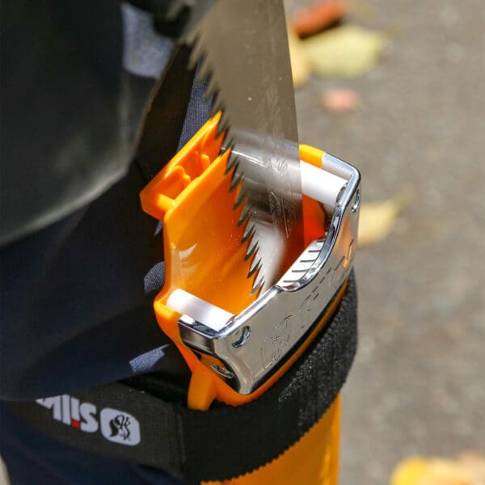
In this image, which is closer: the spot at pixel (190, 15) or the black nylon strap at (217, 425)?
The spot at pixel (190, 15)

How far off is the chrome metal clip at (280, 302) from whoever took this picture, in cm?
55.8 centimetres

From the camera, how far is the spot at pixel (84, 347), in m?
0.581 metres

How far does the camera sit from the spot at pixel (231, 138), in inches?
21.2 inches

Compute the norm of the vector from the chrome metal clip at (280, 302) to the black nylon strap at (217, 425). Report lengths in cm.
6.8 centimetres

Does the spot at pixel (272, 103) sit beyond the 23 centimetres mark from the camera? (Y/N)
Y

